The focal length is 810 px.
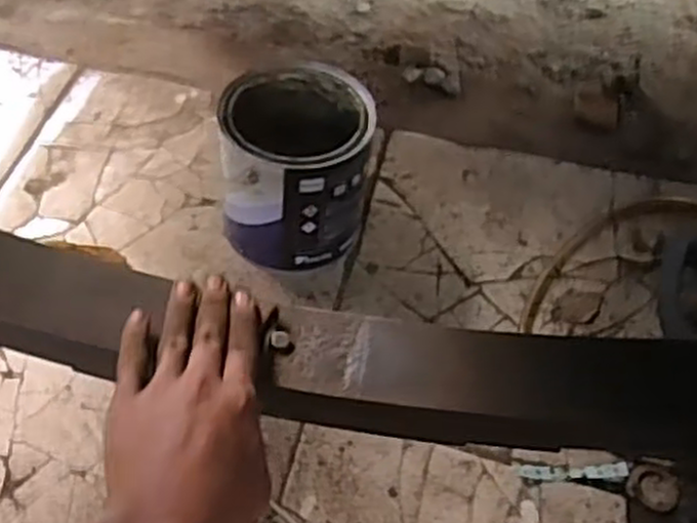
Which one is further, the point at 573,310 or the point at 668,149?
the point at 668,149

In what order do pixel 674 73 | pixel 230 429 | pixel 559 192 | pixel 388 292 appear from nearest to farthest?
pixel 230 429 < pixel 388 292 < pixel 559 192 < pixel 674 73

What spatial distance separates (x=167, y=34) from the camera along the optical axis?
3.455 ft

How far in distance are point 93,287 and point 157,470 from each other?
14.3 cm

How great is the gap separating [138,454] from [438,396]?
0.628ft

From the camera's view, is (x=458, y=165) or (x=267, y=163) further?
(x=458, y=165)

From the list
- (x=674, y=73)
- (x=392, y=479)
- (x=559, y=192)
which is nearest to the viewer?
(x=392, y=479)

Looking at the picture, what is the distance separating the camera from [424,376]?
50.4 cm

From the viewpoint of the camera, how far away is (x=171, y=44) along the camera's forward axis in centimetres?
104.1

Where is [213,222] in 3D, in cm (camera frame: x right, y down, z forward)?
(-14.7, -4.2, 88.4)

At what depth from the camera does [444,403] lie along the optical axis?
1.642 feet

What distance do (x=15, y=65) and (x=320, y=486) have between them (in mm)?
653

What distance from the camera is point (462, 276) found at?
86.2 centimetres

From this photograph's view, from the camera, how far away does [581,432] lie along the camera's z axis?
1.655ft

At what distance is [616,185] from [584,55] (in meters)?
0.207

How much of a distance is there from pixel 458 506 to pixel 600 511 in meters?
0.125

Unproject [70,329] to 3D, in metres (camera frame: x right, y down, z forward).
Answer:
(-0.167, 0.041, 0.477)

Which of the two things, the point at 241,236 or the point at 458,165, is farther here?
the point at 458,165

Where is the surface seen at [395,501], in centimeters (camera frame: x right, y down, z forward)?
(4.0, 21.0, 70.2)

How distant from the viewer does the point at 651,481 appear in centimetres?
73.3

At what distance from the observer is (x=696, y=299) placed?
0.832 meters

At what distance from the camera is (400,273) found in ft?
2.818

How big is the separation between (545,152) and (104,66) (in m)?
0.550
